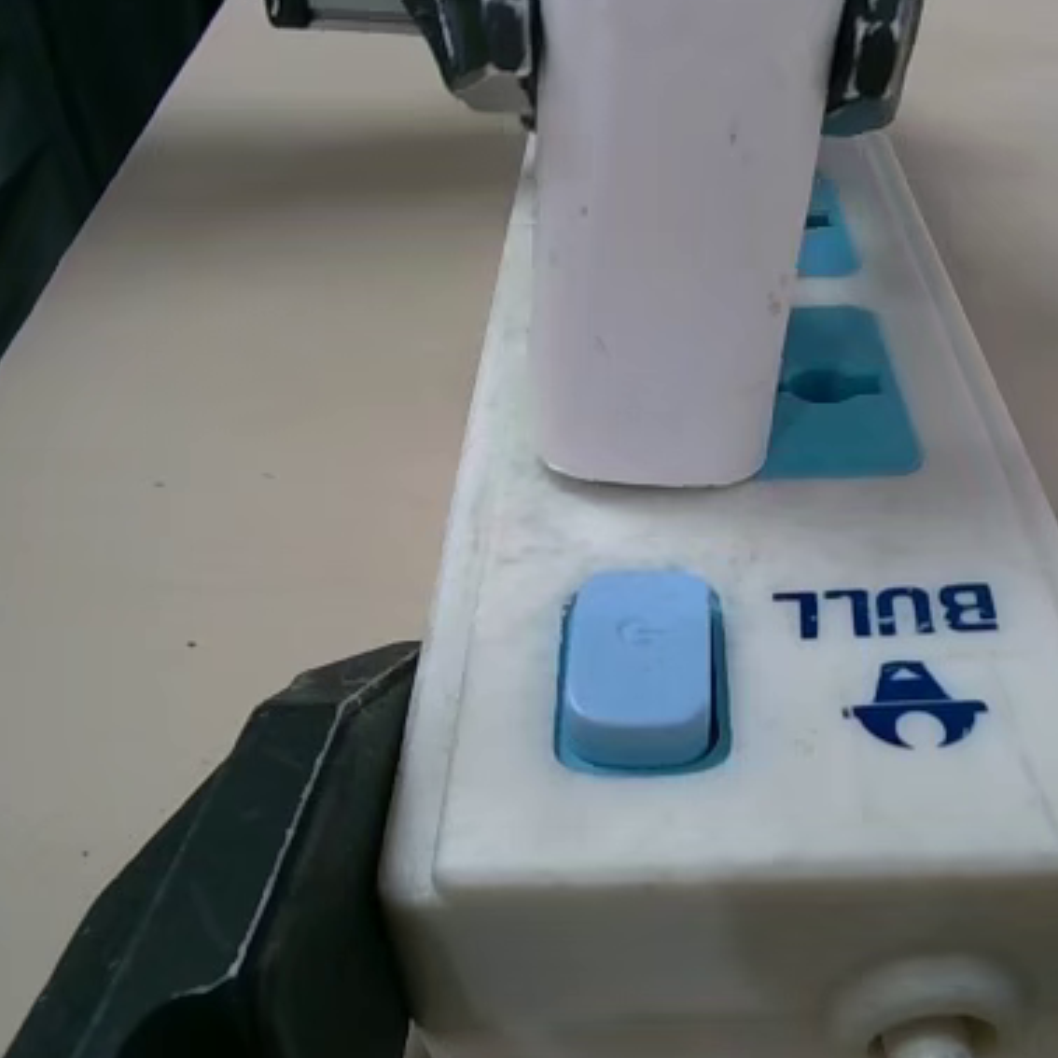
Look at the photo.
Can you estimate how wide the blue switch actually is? Probably around 0.012 meters.
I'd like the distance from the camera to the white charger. I'd estimate 0.083 meters.
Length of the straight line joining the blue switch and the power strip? They're about 0.011 meters apart.
